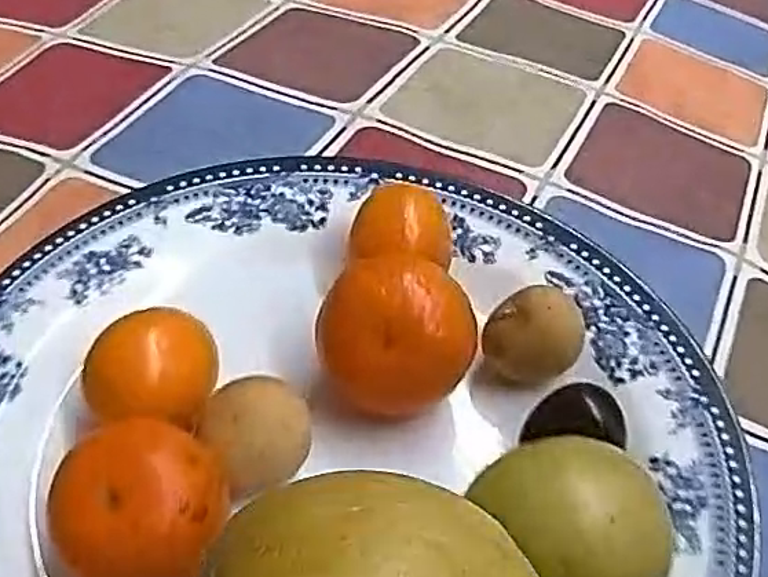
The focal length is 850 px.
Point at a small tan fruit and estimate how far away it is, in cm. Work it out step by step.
Location: (531, 340)
Opposite edges: (490, 365), (577, 307)
Apparent size = √((577 - 490)² + (365 - 307)²) = 105 px
True size ≈ 2.8 cm
Depth = focal length × true size / apparent size = 850 × 2.8 / 105 = 22.7 cm
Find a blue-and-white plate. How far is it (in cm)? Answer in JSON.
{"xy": [241, 247], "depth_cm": 24.9}
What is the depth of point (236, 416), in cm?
19.0
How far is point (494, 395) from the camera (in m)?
0.23
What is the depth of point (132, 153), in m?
0.29
